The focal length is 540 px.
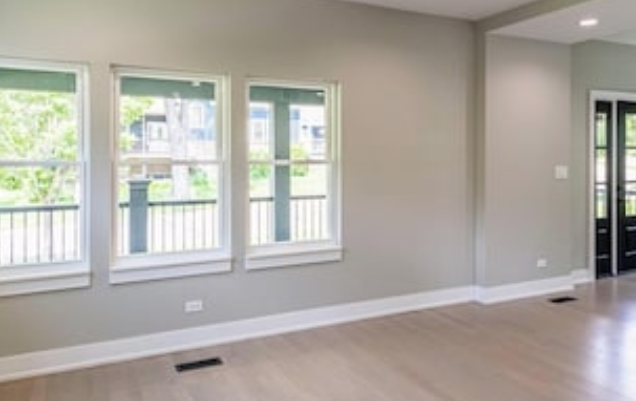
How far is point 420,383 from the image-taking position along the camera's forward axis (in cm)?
348

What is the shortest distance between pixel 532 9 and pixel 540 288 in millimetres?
2868

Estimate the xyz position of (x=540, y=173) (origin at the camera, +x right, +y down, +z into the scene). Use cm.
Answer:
(238, -30, 559)

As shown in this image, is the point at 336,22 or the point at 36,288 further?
the point at 336,22

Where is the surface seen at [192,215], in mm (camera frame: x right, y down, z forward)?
(-966, 107, 4331)

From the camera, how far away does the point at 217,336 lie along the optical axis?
4.32 m

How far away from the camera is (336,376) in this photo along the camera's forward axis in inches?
142

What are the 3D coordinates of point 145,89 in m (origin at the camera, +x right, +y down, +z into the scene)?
(-1.26, -0.84, 4.11)

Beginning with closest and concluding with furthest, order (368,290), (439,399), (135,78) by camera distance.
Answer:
(439,399) < (135,78) < (368,290)

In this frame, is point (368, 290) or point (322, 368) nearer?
point (322, 368)

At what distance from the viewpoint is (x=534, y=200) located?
557 centimetres

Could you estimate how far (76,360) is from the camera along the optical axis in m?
3.88

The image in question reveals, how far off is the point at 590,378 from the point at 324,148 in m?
2.70

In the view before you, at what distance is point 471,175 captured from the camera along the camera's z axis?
5.40 meters

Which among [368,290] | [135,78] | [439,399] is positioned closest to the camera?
[439,399]

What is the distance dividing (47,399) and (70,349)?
0.53 m

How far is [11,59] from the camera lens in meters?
3.67

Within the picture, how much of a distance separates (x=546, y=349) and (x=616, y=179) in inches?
132

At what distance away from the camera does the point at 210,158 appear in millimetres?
4338

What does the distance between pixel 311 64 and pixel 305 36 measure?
0.23m

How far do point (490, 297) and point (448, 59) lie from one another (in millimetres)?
2390

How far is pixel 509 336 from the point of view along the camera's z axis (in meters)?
4.32

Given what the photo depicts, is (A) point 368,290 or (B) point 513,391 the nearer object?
(B) point 513,391
